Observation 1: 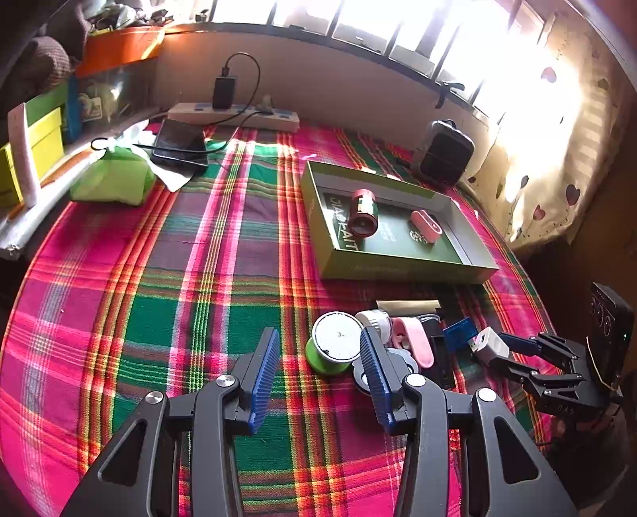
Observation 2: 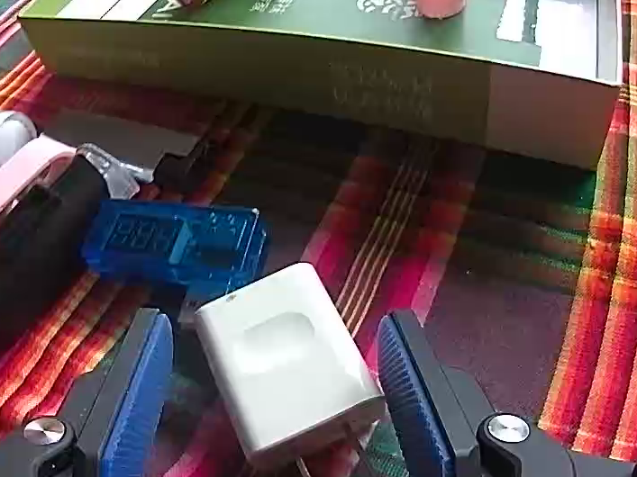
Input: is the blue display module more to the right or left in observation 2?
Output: left
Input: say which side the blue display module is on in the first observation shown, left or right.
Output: right
